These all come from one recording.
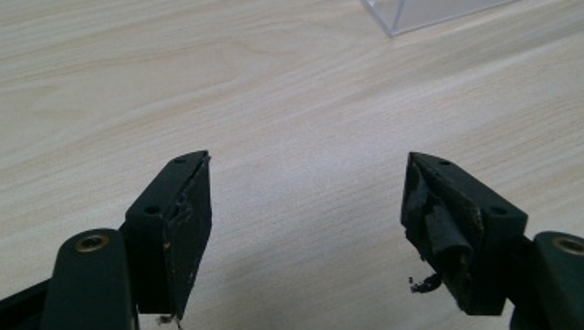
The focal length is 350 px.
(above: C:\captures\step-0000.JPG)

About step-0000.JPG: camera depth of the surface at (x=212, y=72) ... 17 centimeters
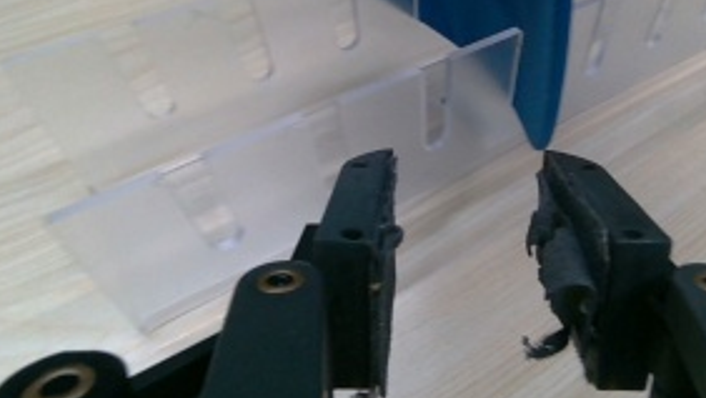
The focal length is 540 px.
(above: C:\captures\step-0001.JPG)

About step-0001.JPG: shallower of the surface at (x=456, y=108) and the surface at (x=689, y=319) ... the surface at (x=689, y=319)
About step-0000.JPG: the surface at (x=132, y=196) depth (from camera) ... 14 centimeters
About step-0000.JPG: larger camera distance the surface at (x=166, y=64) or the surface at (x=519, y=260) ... the surface at (x=166, y=64)
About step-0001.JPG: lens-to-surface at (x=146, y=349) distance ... 19 centimeters
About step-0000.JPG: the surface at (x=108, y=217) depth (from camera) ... 13 centimeters
